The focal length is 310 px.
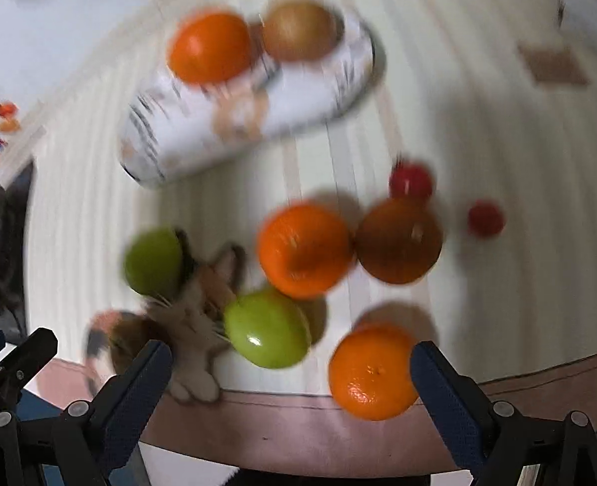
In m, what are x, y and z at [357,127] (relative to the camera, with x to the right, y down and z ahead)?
(0.048, -0.094, 0.234)

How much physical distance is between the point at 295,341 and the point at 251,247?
93 mm

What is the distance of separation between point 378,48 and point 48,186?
0.55 m

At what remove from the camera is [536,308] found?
171mm

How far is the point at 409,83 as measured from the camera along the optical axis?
223 millimetres

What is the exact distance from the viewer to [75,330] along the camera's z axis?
334 mm

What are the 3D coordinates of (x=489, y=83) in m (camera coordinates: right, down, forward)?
(0.162, -0.137, 0.199)

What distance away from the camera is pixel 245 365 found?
241 millimetres

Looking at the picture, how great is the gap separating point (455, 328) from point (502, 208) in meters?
0.09

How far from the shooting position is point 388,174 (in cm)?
22.2

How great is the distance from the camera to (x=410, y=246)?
16.1 cm

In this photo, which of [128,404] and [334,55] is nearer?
[128,404]

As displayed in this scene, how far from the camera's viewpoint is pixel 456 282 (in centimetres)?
19.6

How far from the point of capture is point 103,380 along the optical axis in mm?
303

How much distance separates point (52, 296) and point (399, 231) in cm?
49.3

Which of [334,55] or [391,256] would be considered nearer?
[391,256]

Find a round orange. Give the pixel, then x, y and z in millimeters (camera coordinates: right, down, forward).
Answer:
(370, 371), at (43, 75, 166)

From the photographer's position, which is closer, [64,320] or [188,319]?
[188,319]
